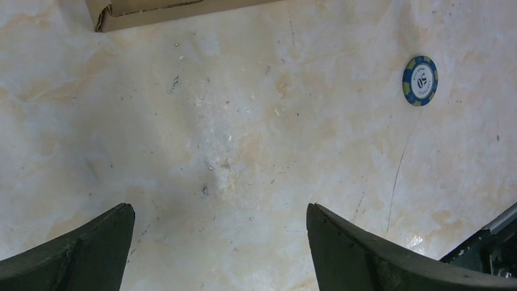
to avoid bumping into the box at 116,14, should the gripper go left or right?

Right

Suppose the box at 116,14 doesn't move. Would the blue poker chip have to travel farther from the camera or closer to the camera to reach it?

Closer

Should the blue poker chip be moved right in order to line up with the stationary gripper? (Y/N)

N

